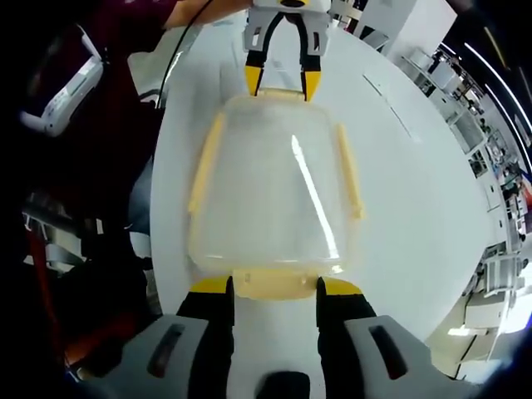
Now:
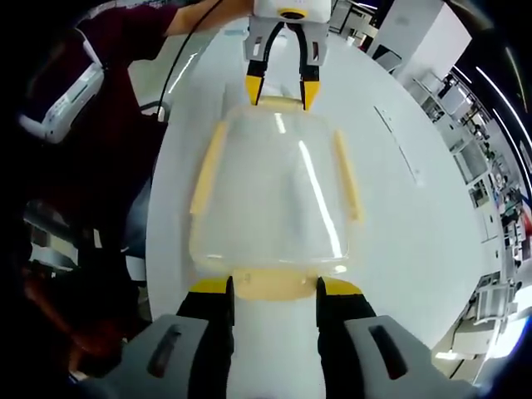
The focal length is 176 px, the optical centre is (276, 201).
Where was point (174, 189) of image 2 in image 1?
[181, 145]
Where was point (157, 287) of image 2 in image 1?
[163, 242]
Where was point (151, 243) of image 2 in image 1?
[157, 197]
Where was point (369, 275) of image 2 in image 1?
[382, 215]
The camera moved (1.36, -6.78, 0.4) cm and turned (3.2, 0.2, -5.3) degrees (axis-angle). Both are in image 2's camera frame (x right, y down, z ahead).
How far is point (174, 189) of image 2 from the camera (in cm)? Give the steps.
Match in image 1: (181, 145)
Lens distortion: too large to triangulate
Estimated depth ≈ 23.5 cm
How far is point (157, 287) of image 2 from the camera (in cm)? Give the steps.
Match in image 1: (163, 242)
Lens distortion: too large to triangulate
Estimated depth ≈ 17.6 cm
